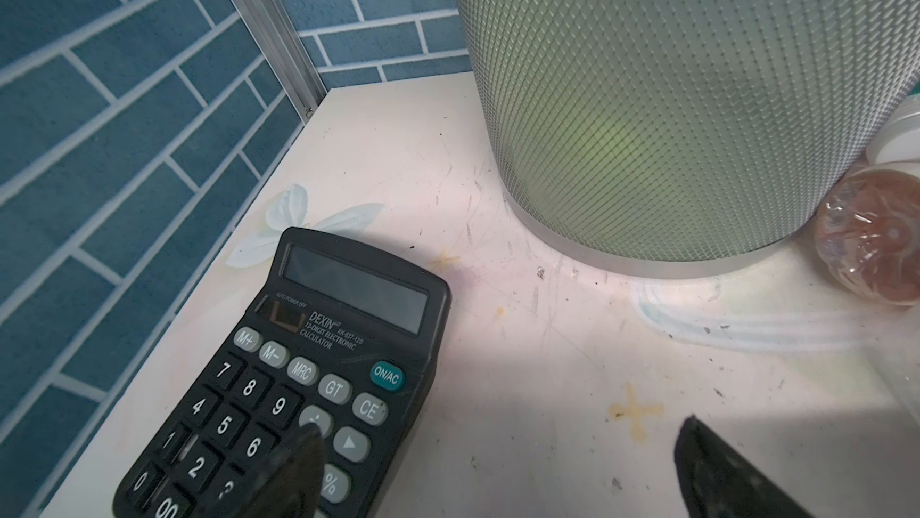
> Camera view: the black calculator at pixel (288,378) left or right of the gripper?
Left
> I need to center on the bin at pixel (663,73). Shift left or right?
Right
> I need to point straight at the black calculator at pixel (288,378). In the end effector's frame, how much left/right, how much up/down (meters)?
Left by 0.102 m, down by 0.053 m
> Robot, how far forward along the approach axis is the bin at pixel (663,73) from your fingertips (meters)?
0.069 m
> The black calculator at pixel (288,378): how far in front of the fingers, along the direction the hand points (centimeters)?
6.8 cm
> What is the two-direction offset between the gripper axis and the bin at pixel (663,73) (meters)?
Right by 0.058 m, up by 0.077 m
